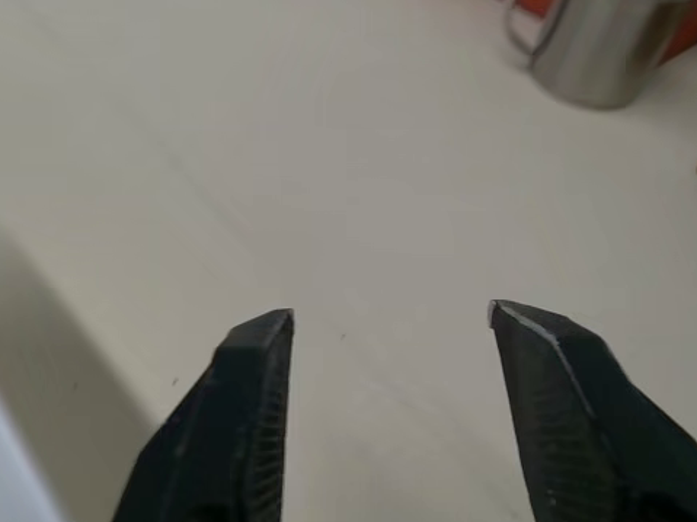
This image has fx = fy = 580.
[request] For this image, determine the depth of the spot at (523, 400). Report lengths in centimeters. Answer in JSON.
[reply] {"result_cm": 8.8}
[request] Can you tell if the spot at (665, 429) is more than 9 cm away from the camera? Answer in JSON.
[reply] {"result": false}
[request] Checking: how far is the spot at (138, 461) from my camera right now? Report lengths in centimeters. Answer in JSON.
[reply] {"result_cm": 6.6}
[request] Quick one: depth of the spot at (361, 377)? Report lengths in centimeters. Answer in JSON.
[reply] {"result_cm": 21.7}
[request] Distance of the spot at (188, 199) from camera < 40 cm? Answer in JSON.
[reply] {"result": true}
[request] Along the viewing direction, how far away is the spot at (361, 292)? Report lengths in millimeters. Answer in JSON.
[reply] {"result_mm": 243}
